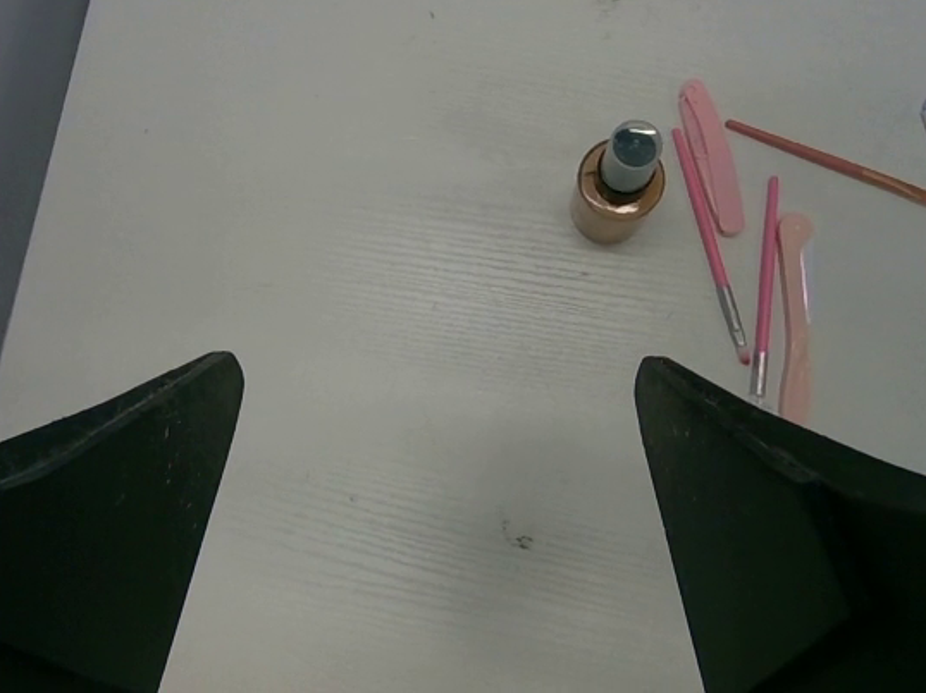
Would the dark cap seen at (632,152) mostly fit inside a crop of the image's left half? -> No.
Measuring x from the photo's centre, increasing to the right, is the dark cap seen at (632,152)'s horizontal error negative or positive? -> Positive.
